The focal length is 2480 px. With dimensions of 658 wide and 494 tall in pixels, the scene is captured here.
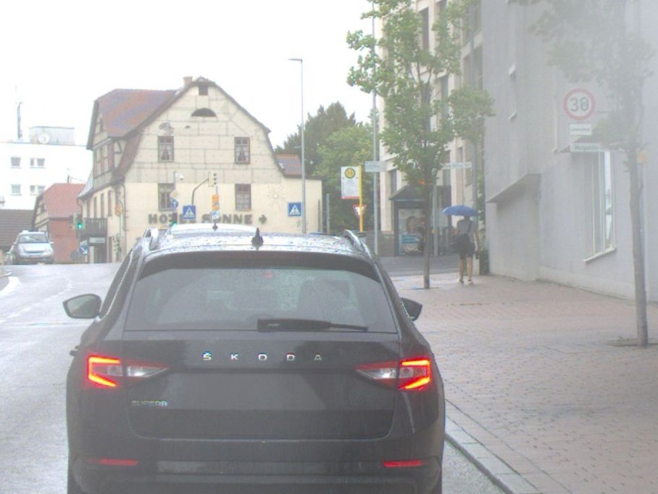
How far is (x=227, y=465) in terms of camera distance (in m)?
10.6

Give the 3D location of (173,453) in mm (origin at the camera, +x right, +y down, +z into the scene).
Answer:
(-667, 883, 10683)

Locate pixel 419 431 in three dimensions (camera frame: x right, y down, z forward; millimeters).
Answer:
(390, 792, 10701)

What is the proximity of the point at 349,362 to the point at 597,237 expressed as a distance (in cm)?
4106

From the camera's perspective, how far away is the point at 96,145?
10646 mm

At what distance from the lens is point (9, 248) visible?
10745 millimetres

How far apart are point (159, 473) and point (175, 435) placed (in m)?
0.17

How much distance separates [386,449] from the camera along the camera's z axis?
10.7 m

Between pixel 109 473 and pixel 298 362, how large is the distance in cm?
96

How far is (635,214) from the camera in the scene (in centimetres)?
4766

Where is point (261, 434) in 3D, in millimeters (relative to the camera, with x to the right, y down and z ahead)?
(-287, 799, 10636)

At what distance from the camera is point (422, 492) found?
10.7 m

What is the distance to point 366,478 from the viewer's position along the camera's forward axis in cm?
1057

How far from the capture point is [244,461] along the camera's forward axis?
34.7 ft

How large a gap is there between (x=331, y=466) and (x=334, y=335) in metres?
0.56

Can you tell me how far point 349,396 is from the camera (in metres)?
10.7
